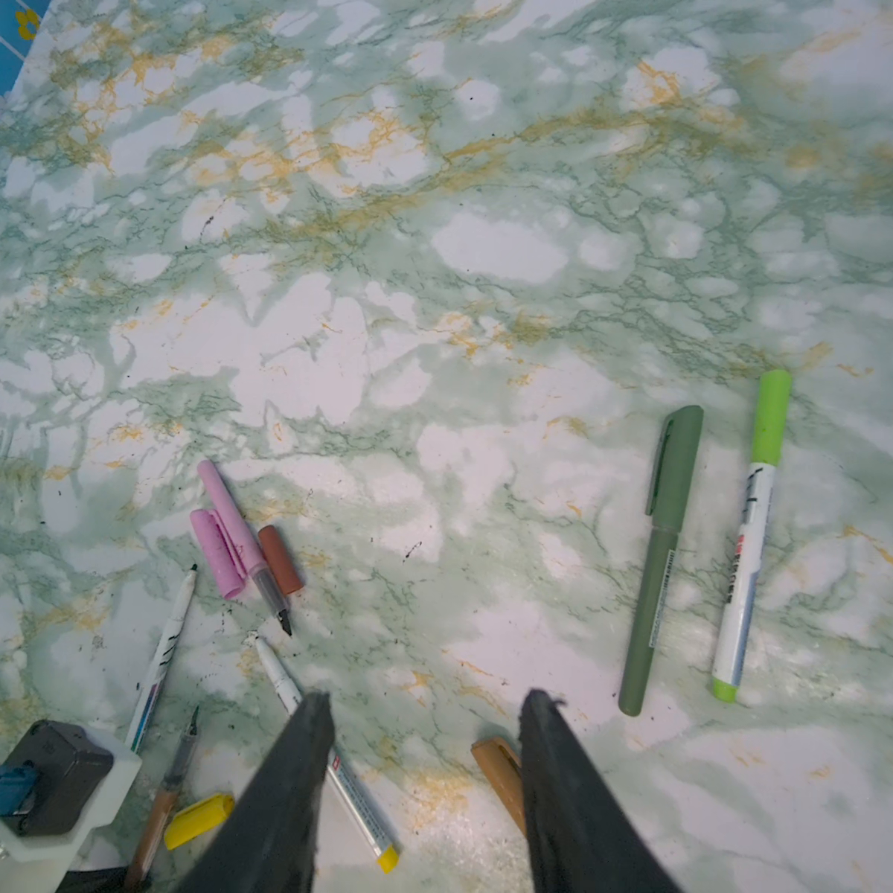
[request] Sweeping your eyes across this photo in one direction, from which side, right or left, should you start so that the light green pen near column 751, row 541 is seen before the uncapped pink pen near column 226, row 500?
[reply] right
[request] Which horizontal direction in the image must a gripper holding the uncapped pink pen near column 226, row 500 go to deliver it to the dark green pen near column 661, row 556, right or left?
[reply] right
[request] If a tool sits on the left side of the light green pen near column 751, row 541 in the camera's view and pushes it sideways, will the light green pen near column 751, row 541 move away from the gripper?
[reply] yes
